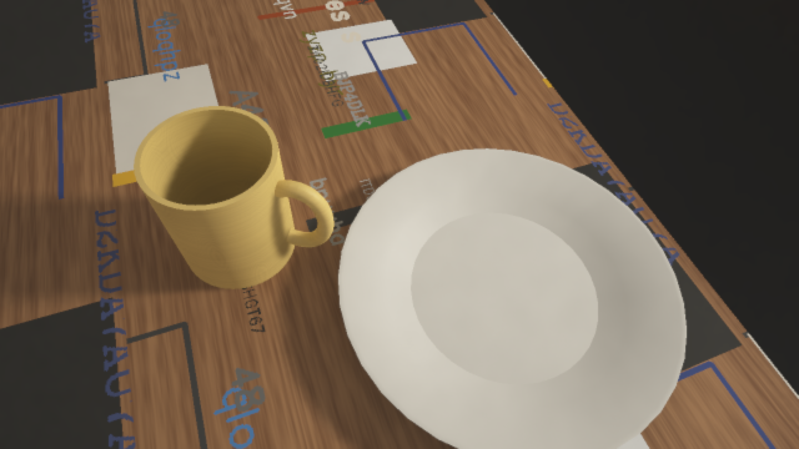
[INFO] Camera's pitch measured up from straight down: 34 deg
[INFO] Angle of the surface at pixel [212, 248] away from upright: 0 deg
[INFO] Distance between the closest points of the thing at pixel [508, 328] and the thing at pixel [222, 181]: 12 millimetres
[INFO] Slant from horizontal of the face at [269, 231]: 90 deg
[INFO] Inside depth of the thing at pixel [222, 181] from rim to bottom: 87 millimetres
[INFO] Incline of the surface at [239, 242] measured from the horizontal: 90 deg
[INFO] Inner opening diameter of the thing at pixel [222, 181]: 69 millimetres
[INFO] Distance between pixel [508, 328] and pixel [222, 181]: 216 millimetres
